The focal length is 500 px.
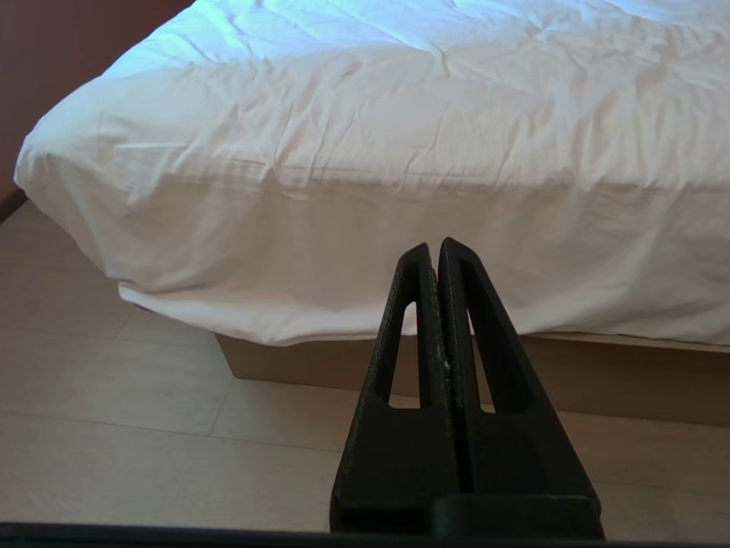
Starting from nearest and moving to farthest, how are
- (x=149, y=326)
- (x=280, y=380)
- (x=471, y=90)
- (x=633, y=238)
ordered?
1. (x=633, y=238)
2. (x=471, y=90)
3. (x=280, y=380)
4. (x=149, y=326)

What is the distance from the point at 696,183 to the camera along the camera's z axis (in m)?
0.506

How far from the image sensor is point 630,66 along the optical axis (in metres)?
0.651

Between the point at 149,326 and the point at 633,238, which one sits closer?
the point at 633,238

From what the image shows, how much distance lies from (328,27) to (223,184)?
39.2 cm

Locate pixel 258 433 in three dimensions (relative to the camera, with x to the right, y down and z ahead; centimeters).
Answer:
(-20.3, 30.3, 95.2)

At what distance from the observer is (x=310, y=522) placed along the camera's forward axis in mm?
821

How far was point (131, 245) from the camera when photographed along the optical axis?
0.705 metres

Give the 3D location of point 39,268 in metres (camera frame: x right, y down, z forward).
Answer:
(-0.848, -0.015, 1.332)

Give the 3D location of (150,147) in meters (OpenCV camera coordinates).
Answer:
(-0.265, -0.157, 0.628)

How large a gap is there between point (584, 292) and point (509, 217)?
0.138 m

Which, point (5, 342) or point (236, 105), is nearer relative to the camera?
point (236, 105)

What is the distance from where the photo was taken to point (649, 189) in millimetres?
516

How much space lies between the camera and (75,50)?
1.723 m

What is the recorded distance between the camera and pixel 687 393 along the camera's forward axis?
82.2 centimetres

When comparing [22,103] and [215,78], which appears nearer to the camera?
[215,78]

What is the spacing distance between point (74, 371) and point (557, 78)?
3.585ft

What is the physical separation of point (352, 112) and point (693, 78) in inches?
17.27

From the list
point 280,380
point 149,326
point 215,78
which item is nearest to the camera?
point 215,78

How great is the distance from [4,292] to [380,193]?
1167 mm

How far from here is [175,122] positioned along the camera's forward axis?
0.634 m

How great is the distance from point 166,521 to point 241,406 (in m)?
0.234

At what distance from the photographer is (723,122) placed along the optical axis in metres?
0.529
